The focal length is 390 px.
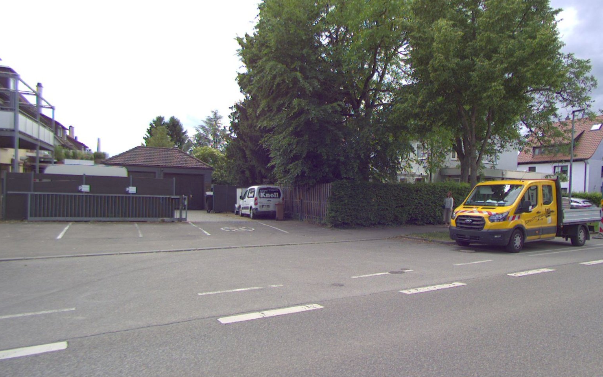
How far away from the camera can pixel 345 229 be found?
1591 centimetres

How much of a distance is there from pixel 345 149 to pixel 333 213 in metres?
2.76

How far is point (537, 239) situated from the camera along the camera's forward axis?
14112 millimetres

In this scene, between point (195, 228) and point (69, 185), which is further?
point (69, 185)

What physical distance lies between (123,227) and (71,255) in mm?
5221

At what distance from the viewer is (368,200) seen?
693 inches

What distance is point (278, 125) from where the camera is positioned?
2076 cm

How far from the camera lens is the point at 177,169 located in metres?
31.1

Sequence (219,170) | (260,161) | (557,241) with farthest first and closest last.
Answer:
1. (219,170)
2. (260,161)
3. (557,241)

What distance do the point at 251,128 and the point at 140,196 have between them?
927 cm

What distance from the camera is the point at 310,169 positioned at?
18285mm

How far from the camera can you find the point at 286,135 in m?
17.2

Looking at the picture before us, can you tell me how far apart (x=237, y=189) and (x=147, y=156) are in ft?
32.9

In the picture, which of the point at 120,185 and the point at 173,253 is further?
the point at 120,185

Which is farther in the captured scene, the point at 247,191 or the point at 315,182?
the point at 247,191

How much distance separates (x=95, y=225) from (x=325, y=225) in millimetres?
9048

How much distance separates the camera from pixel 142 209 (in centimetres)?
1742

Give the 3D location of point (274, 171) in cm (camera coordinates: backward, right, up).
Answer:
(-2370, -162, 101)

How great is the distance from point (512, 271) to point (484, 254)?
8.21ft

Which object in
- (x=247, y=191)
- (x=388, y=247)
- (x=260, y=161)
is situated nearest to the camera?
(x=388, y=247)

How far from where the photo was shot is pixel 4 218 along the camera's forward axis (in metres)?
15.6

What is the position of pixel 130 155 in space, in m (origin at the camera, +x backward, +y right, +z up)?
(-30.63, -13.39, 2.48)

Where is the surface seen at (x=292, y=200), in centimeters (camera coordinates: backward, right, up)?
(-2147, -48, -62)
